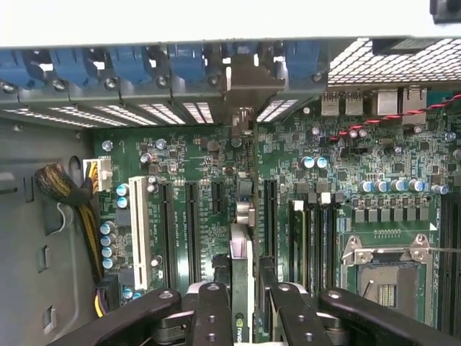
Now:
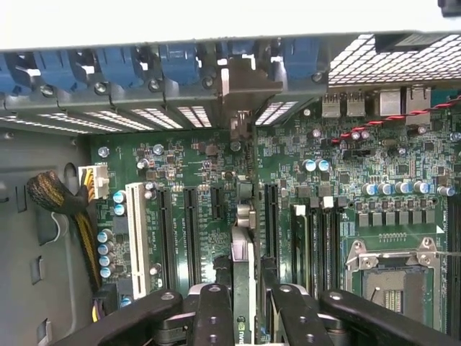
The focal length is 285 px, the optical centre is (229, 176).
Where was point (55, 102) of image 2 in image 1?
[66, 96]
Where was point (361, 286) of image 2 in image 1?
[355, 280]
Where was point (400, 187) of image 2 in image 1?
[396, 184]
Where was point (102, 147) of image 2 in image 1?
[106, 141]
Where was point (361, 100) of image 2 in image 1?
[360, 99]
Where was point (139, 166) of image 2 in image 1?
[142, 160]
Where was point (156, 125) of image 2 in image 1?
[160, 120]
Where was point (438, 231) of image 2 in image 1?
[431, 228]
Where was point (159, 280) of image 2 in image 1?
[160, 271]
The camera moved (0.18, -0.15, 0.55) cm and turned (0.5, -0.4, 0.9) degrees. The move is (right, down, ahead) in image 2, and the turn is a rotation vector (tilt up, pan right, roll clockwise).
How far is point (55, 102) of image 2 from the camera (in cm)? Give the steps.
Match in image 1: (66, 96)
Lens distortion: small
Corrected for the turn = (66, 96) rotated by (-0.5, 0.4, -0.9) degrees = (68, 102)
Shift in x = 68 − 55 = 13 px
Pixels from centre = 68 − 229 = -161 px
Depth = (focal length × move right − pixels from centre × move ahead) ÷ shift = (285 × 0.18 − (-161) × 0.55) ÷ 13 = (51.3 − (-88.55)) ÷ 13 = 139.85 ÷ 13 = 10.8 cm
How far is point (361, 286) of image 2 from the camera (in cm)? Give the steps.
Match in image 1: (355, 280)
Lens distortion: small
Corrected for the turn = (355, 280) rotated by (-0.5, 0.4, -0.9) degrees = (359, 281)
Shift in y = 281 − 286 = -5 px, too small to triangulate
Depth by eye ≈ 22.1 cm
